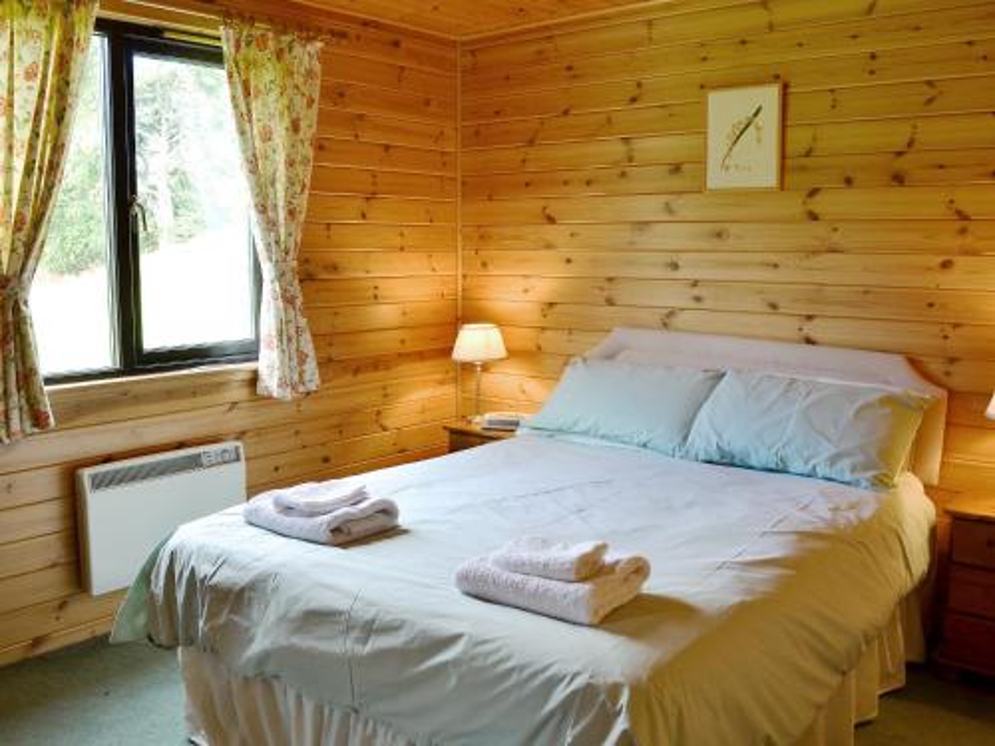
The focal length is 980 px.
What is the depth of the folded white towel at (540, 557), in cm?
210.7
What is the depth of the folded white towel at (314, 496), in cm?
266.0
